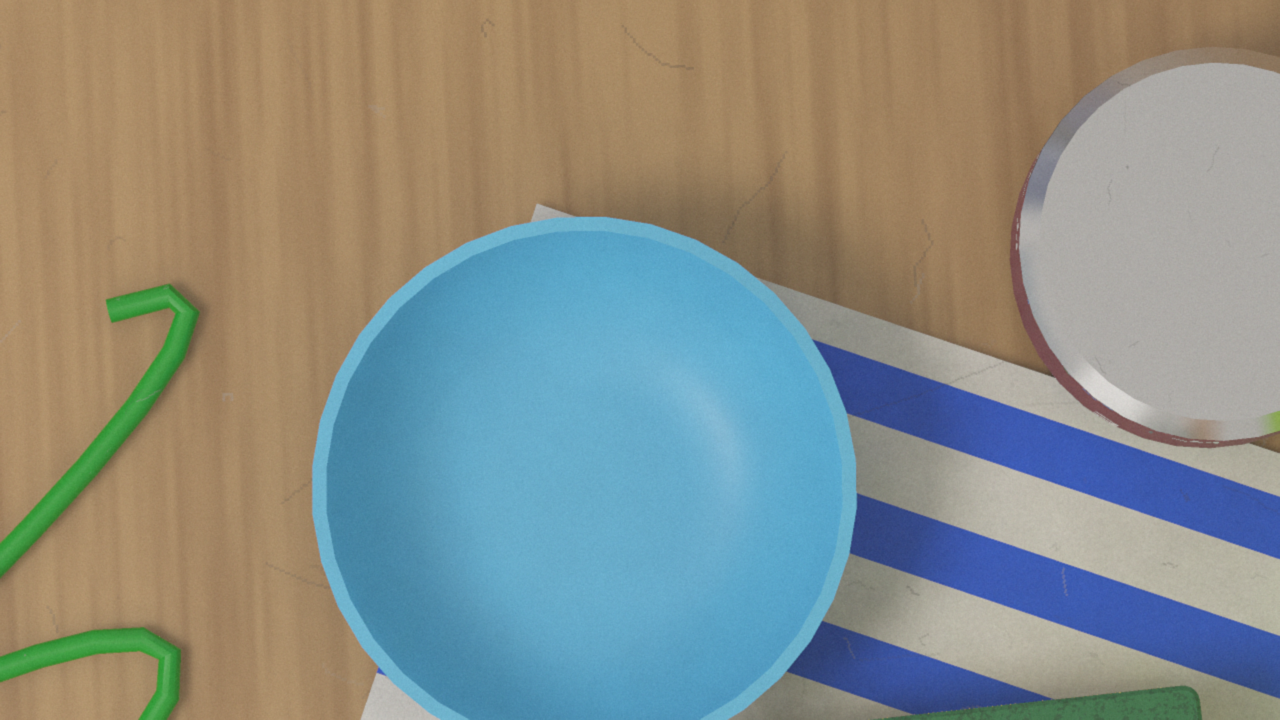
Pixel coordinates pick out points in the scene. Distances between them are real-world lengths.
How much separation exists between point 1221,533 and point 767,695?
0.106m

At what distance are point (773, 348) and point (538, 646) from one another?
0.274 ft

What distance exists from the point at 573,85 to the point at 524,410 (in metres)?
0.074

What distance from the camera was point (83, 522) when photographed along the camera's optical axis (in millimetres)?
1095

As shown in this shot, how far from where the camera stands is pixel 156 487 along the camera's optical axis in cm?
109.5

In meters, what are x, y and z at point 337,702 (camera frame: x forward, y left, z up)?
(1.092, 0.067, -0.075)

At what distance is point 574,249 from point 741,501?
6.7 cm

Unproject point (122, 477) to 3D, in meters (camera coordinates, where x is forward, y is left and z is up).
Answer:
(1.095, 0.114, -0.026)

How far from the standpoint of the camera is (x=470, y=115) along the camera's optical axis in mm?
1102

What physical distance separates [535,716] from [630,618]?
3.4cm

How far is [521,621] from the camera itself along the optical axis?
108.6cm

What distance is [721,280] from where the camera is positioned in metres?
1.068

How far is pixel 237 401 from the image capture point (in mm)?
1097

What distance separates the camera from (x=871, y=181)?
110.0cm

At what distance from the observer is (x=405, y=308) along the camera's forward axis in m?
1.064

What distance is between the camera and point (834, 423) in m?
1.058

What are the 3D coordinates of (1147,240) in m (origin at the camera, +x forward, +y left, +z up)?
(1.062, -0.109, 0.026)

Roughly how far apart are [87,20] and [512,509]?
145 millimetres
